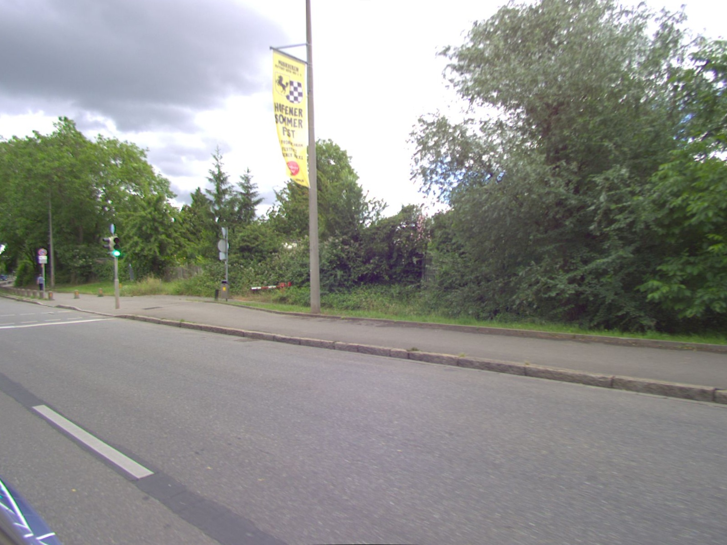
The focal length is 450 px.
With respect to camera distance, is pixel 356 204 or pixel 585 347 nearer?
pixel 585 347

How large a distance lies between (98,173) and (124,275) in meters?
9.88

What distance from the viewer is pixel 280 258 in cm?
2917

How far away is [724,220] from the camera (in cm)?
829

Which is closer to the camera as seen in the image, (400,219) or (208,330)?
(208,330)

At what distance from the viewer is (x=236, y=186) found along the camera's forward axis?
31116 mm

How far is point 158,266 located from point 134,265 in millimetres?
5055

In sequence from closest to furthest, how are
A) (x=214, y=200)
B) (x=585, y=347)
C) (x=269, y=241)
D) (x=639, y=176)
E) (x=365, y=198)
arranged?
(x=585, y=347) → (x=639, y=176) → (x=365, y=198) → (x=269, y=241) → (x=214, y=200)

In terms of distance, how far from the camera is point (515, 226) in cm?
1152

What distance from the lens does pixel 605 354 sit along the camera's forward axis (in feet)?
23.1

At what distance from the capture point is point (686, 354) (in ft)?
22.5

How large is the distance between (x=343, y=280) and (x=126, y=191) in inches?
1289

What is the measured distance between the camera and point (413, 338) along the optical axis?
9405 mm

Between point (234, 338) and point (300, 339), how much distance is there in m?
2.42

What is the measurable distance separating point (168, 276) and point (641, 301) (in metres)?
35.8

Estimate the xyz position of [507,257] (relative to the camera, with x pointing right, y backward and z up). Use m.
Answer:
(4.02, -12.64, 0.41)

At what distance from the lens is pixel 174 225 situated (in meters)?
38.7

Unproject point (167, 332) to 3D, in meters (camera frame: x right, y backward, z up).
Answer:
(-5.81, -13.51, -1.72)

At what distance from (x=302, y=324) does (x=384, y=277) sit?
12.9 m

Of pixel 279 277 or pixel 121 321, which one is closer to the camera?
pixel 121 321

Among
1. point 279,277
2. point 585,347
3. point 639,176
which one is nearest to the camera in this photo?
point 585,347

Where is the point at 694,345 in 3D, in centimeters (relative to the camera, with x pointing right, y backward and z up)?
(533, -725, -114)

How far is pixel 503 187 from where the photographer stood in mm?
10683
